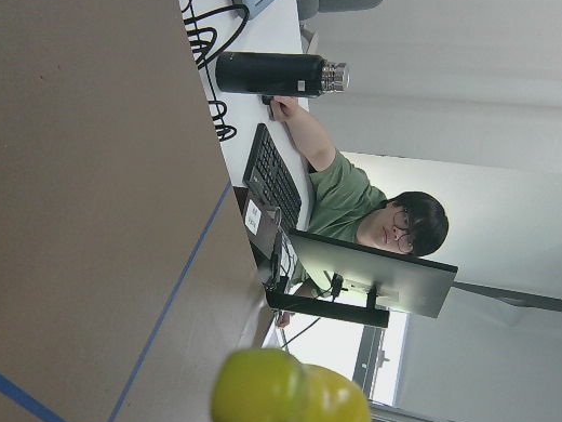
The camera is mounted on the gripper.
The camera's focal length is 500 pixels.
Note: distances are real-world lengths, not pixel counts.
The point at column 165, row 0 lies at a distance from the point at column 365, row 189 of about 1203mm.
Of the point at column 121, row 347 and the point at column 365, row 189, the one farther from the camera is the point at column 365, row 189.
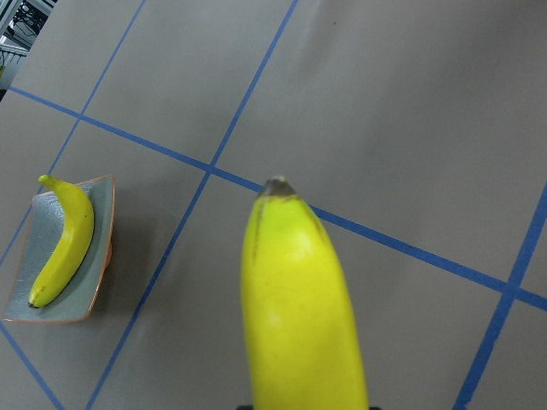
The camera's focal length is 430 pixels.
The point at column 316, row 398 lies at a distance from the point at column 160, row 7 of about 864mm.
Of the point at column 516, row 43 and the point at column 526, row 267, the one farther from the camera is the point at column 516, row 43.
